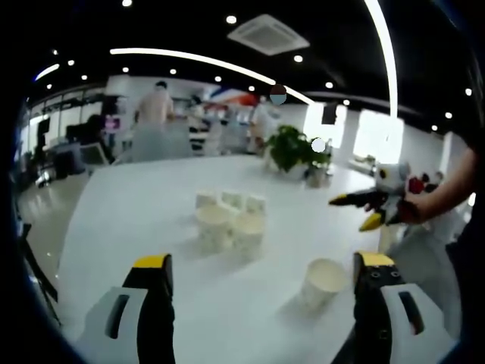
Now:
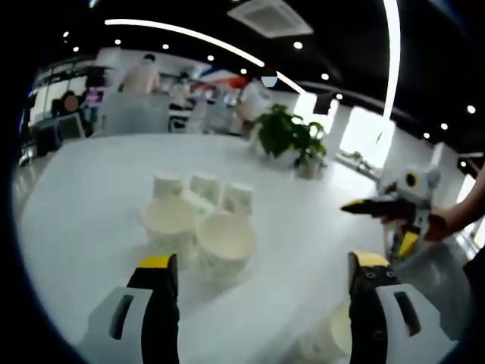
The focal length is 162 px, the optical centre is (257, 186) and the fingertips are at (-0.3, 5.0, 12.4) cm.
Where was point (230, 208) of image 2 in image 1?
[252, 211]
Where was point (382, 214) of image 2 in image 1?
[364, 204]
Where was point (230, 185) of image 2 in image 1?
[250, 196]
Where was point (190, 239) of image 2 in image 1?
[225, 232]
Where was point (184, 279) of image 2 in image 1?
[221, 257]
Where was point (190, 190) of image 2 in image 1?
[222, 202]
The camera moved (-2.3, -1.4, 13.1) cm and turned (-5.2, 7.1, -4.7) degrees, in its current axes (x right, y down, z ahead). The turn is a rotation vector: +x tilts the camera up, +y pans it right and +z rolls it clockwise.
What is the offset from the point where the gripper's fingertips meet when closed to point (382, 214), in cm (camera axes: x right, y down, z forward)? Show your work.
In image 1: (364, 204)
Lens distortion: too large to triangulate
Estimated depth ~ 23.8 cm
Right of the camera ~ 23.7 cm
Down from the camera ~ 5.4 cm
From the fingertips = (right, down, depth) - fingertips = (23.7, 5.4, 23.8) - (-0.3, 5.0, 12.4) = (24.0, 0.4, 11.4) cm
If I closed now, would that point be between the fingertips? no
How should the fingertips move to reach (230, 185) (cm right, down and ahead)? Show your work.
In image 1: (250, 196)
Lens distortion: small
With the camera's turn undone = (250, 196) rotated by (5.2, -7.1, 4.7) degrees = (230, 180)
Disparity in y = 180 - 185 = -5 px, too small to triangulate
Estimated depth ~ 28.7 cm
Right of the camera = (x - centre x) * depth / focal length = (230 - 257) * 28.7 / 162 = -4.8 cm
Down from the camera = (y - centre y) * depth / focal length = (185 - 186) * 28.7 / 162 = -0.2 cm
From the fingertips = (right, down, depth) - fingertips = (-4.8, -0.2, 28.7) - (-0.3, 5.0, 12.4) = (-4.5, -5.2, 16.3) cm
If I closed now, would that point be between the fingertips? no
